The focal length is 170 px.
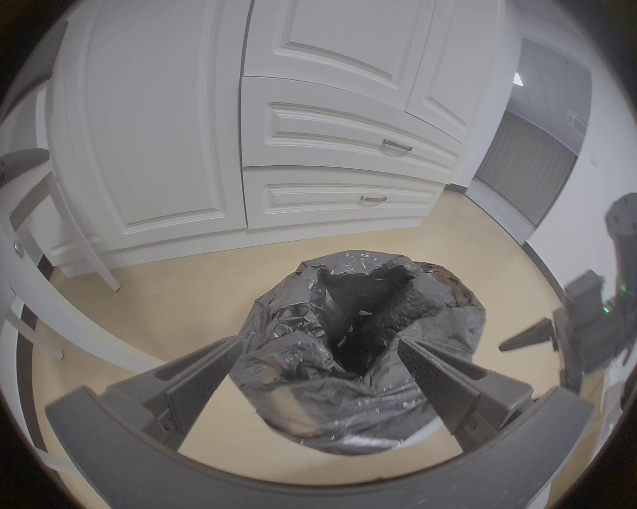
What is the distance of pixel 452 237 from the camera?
84.0 cm

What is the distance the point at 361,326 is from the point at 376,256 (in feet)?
0.413

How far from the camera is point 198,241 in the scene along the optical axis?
1.410 ft

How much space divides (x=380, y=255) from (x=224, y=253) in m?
0.453

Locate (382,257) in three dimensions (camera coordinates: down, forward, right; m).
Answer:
(0.004, 0.237, 0.092)

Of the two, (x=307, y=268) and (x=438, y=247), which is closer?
(x=307, y=268)

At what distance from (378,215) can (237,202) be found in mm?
482

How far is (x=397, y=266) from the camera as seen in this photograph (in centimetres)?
23.3

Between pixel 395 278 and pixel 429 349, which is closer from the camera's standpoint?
pixel 429 349

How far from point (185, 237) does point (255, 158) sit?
0.962ft

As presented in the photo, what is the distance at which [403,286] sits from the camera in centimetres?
23.0

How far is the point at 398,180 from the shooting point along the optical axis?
51.2 cm

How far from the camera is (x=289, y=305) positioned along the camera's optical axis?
16.1 centimetres

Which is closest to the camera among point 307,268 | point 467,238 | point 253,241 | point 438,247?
point 307,268

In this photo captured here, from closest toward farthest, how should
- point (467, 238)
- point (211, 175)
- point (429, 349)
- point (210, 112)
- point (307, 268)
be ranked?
point (429, 349) < point (307, 268) < point (210, 112) < point (211, 175) < point (467, 238)

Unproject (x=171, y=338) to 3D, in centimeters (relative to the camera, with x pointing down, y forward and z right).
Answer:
(19.3, 29.6, -33.9)

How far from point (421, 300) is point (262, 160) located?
388 mm

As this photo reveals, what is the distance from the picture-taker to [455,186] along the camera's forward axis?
5.115 feet

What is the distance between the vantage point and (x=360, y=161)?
41.1 cm

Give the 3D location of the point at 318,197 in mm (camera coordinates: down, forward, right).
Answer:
(-161, 469, 0)

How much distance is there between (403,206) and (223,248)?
67.4 cm

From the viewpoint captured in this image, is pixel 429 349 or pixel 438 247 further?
pixel 438 247

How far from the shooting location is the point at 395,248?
25.63 inches
